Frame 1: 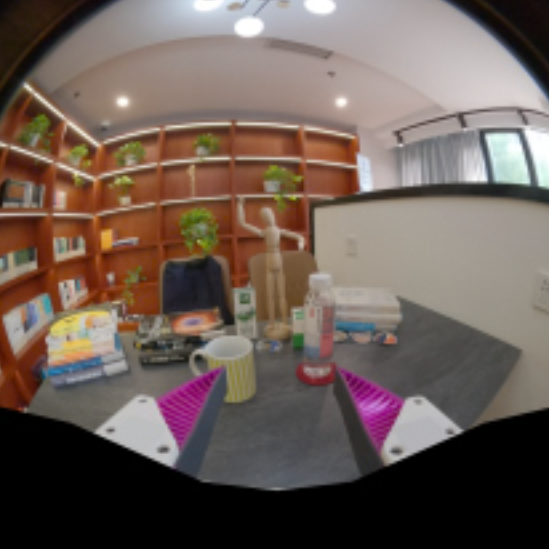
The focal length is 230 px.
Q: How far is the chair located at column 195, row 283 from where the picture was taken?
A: approx. 1.10 meters
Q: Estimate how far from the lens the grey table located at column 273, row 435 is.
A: approx. 0.27 meters
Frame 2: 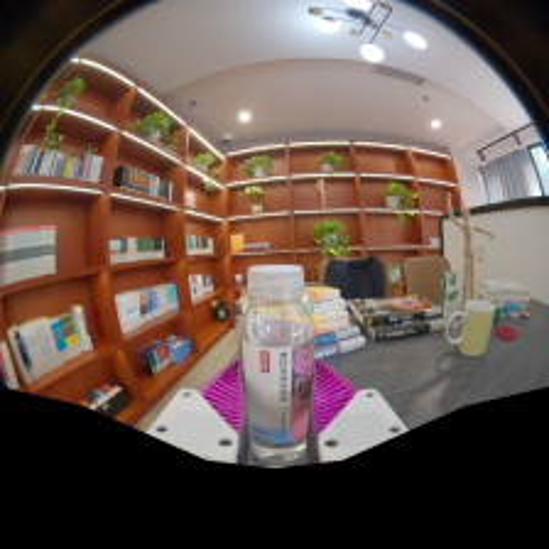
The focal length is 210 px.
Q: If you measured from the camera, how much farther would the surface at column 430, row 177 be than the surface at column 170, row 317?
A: approx. 0.64 meters
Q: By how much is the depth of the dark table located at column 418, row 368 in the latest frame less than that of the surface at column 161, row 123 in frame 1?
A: 1.64 meters
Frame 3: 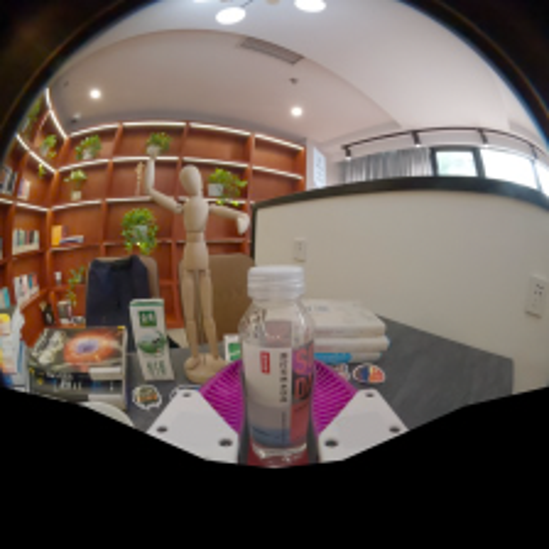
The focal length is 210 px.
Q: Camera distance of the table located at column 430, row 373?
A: approx. 0.28 meters
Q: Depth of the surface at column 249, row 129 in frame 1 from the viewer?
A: approx. 2.26 meters
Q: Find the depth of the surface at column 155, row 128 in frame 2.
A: approx. 1.11 meters
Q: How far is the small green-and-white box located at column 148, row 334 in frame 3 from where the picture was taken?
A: approx. 0.26 meters
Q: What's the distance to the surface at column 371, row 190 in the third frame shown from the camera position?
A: approx. 0.59 meters
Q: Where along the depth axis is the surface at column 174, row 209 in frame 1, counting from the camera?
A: approx. 2.34 meters
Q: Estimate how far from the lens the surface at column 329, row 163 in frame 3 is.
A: approx. 2.63 meters
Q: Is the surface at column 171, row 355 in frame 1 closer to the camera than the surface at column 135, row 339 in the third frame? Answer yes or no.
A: no
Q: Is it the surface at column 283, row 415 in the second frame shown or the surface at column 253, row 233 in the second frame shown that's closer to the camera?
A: the surface at column 283, row 415 in the second frame shown
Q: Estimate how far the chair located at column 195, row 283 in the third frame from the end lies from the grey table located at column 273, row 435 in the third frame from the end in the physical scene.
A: approx. 0.93 meters
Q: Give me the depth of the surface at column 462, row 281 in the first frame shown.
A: approx. 0.53 meters
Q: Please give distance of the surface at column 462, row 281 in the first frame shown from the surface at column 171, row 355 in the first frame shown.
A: approx. 0.82 meters
